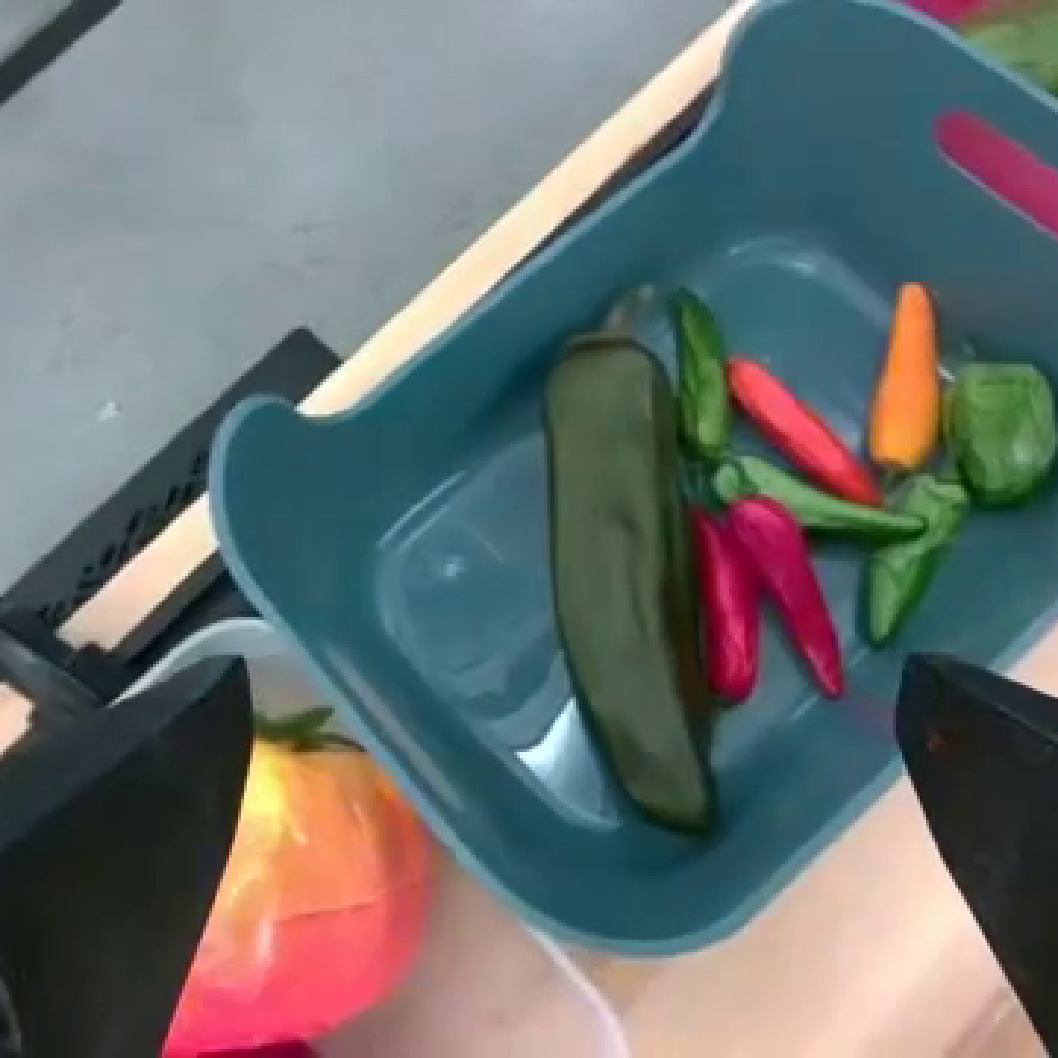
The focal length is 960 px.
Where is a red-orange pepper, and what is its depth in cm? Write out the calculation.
Position in the image: (783, 415)
Endpoints: (729, 365), (868, 504)
Span in pixels = √((868 - 729)² + (504 - 365)²) = 197 px
True span ≈ 5.4 cm
Depth = focal length × true span / span in pixels = 960 × 5.4 / 197 = 26.3 cm
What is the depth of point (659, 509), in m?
0.237
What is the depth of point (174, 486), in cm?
58.4
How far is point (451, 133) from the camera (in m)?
1.327
